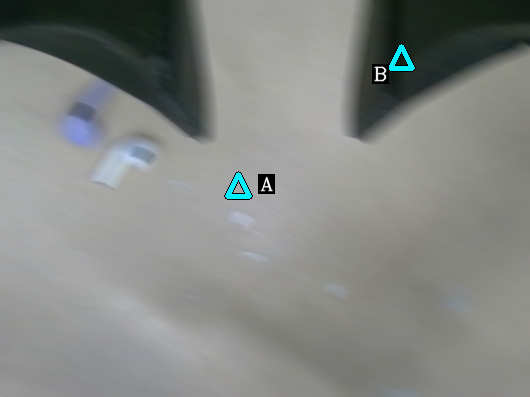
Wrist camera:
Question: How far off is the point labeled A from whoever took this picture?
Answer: 23.6 cm

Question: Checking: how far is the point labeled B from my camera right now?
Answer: 8.7 cm

